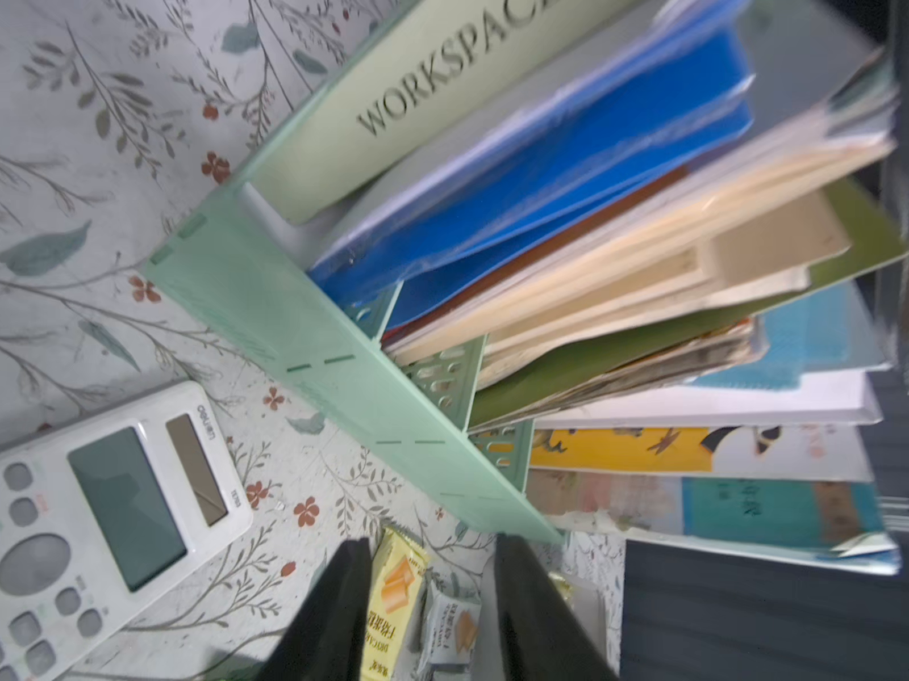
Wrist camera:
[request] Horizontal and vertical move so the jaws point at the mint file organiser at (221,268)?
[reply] left by 8.6 cm / up by 4.1 cm
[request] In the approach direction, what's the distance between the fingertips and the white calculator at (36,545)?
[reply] 2.8 cm
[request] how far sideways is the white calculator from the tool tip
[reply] left by 14.0 cm
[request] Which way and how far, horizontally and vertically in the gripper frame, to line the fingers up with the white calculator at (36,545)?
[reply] left by 14.0 cm / down by 3.5 cm
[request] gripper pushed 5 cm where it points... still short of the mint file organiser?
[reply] yes
